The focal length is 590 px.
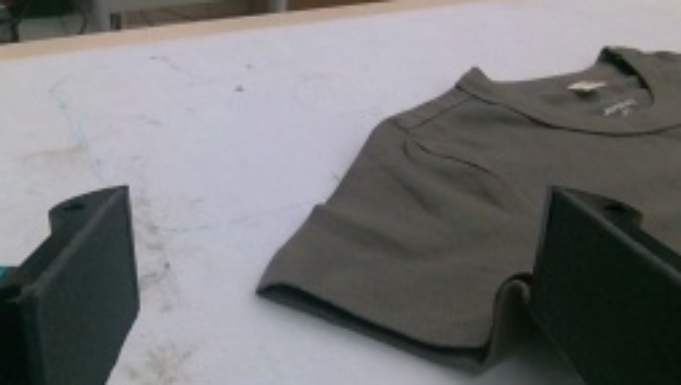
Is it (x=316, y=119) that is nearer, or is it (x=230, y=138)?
(x=230, y=138)

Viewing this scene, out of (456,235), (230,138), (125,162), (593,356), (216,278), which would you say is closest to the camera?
(593,356)

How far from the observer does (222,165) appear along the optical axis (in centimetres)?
25.0

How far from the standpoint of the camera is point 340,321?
179mm

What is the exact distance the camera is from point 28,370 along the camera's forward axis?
6.6cm

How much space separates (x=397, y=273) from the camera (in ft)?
0.66

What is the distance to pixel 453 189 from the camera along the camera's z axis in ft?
0.82

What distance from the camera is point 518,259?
0.698 feet

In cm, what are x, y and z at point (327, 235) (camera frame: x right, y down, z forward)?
(-0.5, 1.6, 21.4)

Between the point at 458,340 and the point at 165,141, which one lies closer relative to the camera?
the point at 458,340

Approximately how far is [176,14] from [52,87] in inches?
83.01

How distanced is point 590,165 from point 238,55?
0.691ft

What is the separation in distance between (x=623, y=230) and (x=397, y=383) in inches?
3.48

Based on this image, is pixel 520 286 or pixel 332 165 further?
pixel 332 165

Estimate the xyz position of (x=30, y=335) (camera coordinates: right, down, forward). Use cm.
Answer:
(-3.7, 1.7, 6.5)

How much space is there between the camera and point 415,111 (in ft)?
0.99

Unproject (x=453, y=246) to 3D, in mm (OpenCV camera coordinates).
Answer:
(40, 20, 217)

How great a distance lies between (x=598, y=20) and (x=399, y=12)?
16.2 centimetres

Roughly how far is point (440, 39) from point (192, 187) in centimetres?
24.8

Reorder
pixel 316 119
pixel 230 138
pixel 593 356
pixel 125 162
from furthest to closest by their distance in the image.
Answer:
pixel 316 119
pixel 230 138
pixel 125 162
pixel 593 356

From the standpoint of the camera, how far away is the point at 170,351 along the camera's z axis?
0.16 meters

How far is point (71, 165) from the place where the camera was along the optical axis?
0.24 meters

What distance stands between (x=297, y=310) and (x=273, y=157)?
9.7cm
